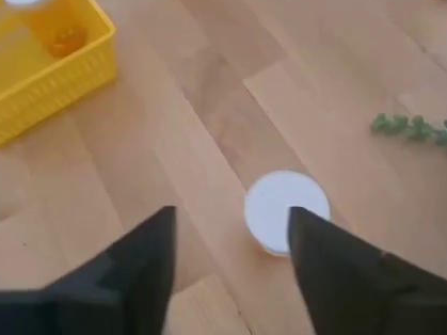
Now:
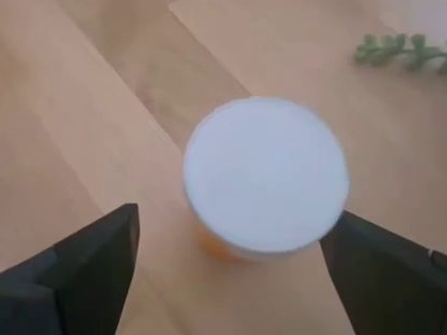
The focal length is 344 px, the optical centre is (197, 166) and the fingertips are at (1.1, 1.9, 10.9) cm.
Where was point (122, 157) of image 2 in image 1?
[204, 184]
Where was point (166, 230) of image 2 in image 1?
[227, 234]
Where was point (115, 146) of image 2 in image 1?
[201, 176]
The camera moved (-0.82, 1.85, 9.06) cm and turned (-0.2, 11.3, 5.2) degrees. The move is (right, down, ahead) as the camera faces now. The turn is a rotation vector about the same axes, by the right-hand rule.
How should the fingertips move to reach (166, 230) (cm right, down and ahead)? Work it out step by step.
Match in image 1: (227, 234)
Lens distortion: small
Without the rotation = (227, 234) rotated by (0.2, -11.3, -5.2) degrees = (165, 233)
Disparity in y = 233 − 230 = 3 px, too small to triangulate
Depth by eye ≈ 13.7 cm
Right of the camera = (x − centre x) × depth ÷ focal length = (166 − 197) × 13.7 ÷ 344 = -1.2 cm
Down from the camera = (y − centre y) × depth ÷ focal length = (230 − 166) × 13.7 ÷ 344 = 2.5 cm
Offset = (right, down, depth) − fingertips = (-1.2, 2.5, 13.7) − (1.1, 1.9, 10.9) = (-2.3, 0.6, 2.8) cm
Between the fingers? no
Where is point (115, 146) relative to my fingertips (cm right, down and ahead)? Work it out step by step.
Match in image 1: (201, 176)
Lens distortion: small
Without the rotation = (201, 176) rotated by (0.2, -11.3, -5.2) degrees = (133, 178)
Disparity in y = 178 − 146 = 32 px
Pixels from centre = 178 − 166 = 12 px
Depth = (focal length × move down − pixels from centre × move ahead) ÷ disparity = (344 × 1.85 − 12 × 9.06) ÷ 32 = (636.4 − 108.72) ÷ 32 = 527.68 ÷ 32 = 16.5 cm
Right of the camera = (x − centre x) × depth ÷ focal length = (115 − 197) × 16.5 ÷ 344 = -3.9 cm
Down from the camera = (y − centre y) × depth ÷ focal length = (146 − 166) × 16.5 ÷ 344 = -1.0 cm
Offset = (right, down, depth) − fingertips = (-3.9, -1.0, 16.5) − (1.1, 1.9, 10.9) = (-5.0, -2.9, 5.6) cm
Between the fingers? no
